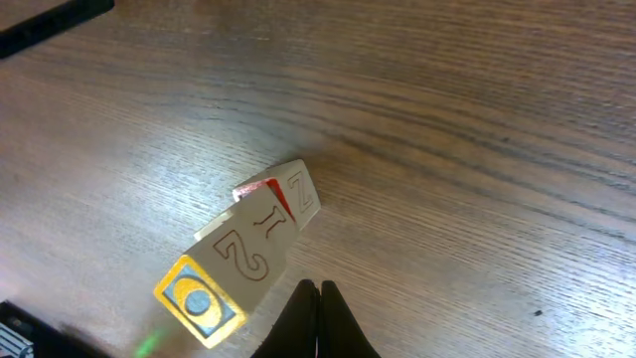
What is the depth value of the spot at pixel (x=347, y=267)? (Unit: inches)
Somewhere near 7.6 inches.
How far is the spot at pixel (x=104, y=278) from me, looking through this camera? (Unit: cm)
It's 30.1 centimeters away.
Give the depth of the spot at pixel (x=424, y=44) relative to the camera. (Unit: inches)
It's roughly 5.4 inches from the lens.
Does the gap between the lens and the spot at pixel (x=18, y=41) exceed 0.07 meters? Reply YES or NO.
YES
